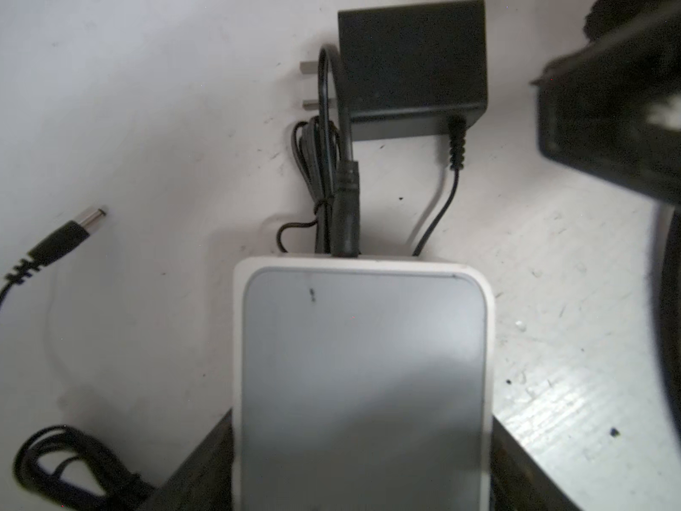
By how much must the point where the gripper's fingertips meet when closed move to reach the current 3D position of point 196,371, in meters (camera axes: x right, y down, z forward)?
(-0.060, -0.007, 0.021)

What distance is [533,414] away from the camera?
102mm

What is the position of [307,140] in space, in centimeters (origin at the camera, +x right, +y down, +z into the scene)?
(-1.2, -4.2, 11.2)

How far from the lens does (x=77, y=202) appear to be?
0.423 feet

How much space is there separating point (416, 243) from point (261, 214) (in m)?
0.064

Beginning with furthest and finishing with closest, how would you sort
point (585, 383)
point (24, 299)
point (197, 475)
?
point (24, 299) → point (585, 383) → point (197, 475)

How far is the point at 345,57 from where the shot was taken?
95mm

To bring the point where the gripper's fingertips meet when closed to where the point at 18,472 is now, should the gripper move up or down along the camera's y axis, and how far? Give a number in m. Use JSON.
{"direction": "down", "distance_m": 0.019}

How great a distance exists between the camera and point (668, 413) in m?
0.097

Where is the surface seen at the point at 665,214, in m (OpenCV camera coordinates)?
(0.126, -0.015, 0.103)

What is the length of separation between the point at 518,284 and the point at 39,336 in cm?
19.2

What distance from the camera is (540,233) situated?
4.23 inches

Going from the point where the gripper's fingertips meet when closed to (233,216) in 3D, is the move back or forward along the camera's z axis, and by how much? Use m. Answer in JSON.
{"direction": "forward", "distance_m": 0.026}

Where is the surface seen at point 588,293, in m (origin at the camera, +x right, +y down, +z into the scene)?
(0.094, 0.013, 0.104)

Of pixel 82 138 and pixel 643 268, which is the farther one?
pixel 82 138

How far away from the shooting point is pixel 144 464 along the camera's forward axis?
11.5cm

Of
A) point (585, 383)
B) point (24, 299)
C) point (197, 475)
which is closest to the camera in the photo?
point (197, 475)

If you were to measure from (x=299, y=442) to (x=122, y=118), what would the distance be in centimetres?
14.4

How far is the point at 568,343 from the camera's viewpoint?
103 millimetres

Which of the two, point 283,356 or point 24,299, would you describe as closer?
point 283,356

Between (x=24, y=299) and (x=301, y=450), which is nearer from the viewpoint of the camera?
(x=301, y=450)

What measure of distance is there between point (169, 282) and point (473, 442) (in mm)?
119

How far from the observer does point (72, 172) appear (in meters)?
0.131

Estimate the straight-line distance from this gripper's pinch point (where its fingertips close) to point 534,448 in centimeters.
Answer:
6.8

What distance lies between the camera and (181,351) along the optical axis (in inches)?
4.63

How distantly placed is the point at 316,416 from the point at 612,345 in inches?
4.32

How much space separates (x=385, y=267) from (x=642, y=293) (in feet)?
0.346
